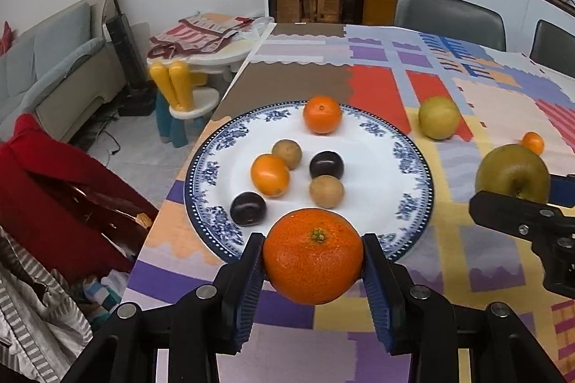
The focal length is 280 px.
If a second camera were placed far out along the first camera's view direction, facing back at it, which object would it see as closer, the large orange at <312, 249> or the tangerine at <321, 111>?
The tangerine.

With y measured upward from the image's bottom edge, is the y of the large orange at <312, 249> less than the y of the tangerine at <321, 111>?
Yes.

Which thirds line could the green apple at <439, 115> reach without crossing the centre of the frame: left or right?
Right.

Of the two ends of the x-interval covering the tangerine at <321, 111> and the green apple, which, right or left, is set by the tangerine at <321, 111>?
Left.

